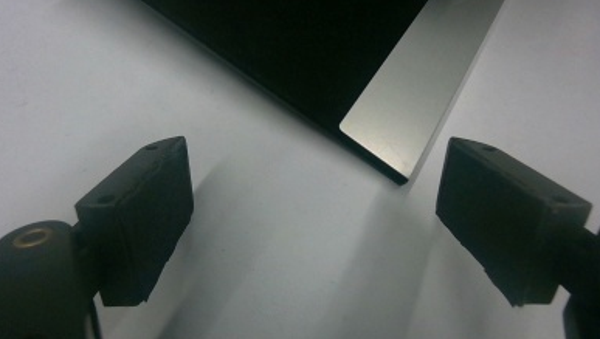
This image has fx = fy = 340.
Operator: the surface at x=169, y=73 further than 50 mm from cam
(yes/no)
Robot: yes
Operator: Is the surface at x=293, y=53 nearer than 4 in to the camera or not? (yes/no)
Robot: no
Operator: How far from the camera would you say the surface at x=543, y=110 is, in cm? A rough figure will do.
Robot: About 14 cm.
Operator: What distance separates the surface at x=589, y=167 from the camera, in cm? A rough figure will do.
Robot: 13 cm.
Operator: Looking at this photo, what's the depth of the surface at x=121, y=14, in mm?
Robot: Around 131 mm.
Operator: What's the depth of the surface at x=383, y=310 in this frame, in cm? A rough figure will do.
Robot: 10 cm or so.
